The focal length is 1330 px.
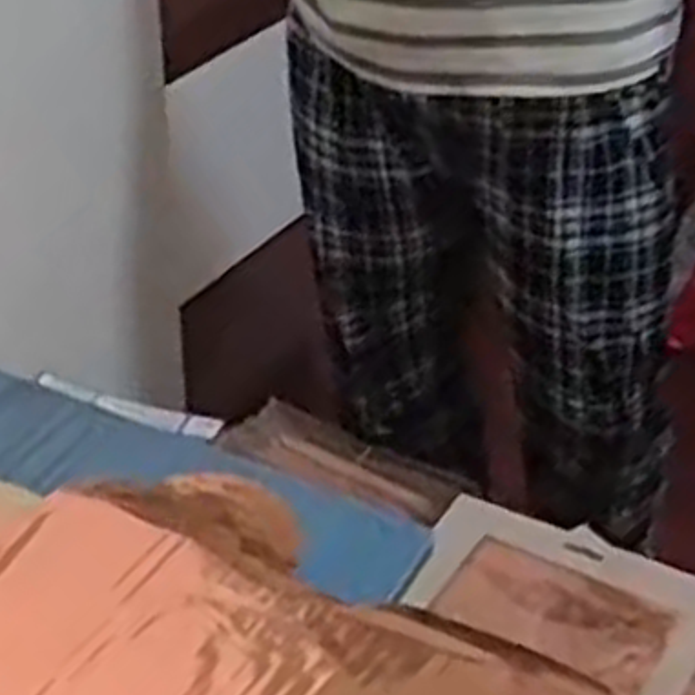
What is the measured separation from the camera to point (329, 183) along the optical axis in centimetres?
124.3

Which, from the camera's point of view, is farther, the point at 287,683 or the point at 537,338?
the point at 537,338

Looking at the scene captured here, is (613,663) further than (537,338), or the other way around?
(537,338)

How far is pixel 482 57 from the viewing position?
1.058 meters

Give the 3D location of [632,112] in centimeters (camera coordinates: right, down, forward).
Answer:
(24.0, -19.9, 113.5)

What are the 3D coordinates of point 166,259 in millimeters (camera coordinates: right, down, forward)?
(-223, -108, 1640)

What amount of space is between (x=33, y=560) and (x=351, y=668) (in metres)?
0.151

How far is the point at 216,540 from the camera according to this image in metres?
0.621

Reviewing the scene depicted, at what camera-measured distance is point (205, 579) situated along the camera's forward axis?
59.9cm

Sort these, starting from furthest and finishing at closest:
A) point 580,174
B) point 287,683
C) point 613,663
point 580,174 > point 613,663 > point 287,683

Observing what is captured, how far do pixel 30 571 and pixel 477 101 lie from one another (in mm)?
628

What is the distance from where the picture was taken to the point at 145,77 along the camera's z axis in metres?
1.476

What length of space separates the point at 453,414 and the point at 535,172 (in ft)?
1.078

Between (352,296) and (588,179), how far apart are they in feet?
0.945

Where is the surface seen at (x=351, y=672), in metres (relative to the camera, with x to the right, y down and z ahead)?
(0.001, 0.133, 0.543)

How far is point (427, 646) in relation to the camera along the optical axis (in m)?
0.567

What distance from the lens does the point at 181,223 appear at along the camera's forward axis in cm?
160.4

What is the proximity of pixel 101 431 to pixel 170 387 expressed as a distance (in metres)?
0.987

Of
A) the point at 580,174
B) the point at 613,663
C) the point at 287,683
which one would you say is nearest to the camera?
the point at 287,683

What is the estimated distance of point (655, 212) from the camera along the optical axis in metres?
1.184

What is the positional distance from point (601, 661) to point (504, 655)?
27.8cm

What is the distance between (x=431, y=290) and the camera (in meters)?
1.269
